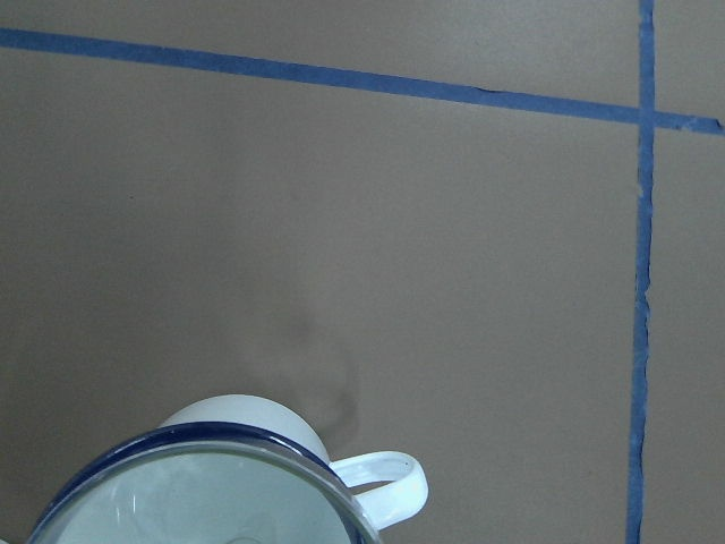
Relative to the camera, the spot at pixel (27,102) sits at a depth of 256 mm.
The range from the camera to the spot at pixel (286,406) is 265 mm.
As the crow flies, the spot at pixel (286,406) to the spot at pixel (296,101) is 157 mm.
From the viewpoint of this photo, the spot at pixel (58,356) is 252 mm away.
A straight line from the spot at pixel (369,35) to the spot at pixel (213,161) would be 107 mm long.
distance from the spot at pixel (504,499) to the spot at pixel (58,356) is roughly 236 mm
Looking through the camera, the spot at pixel (504,499) is about 278 mm away.
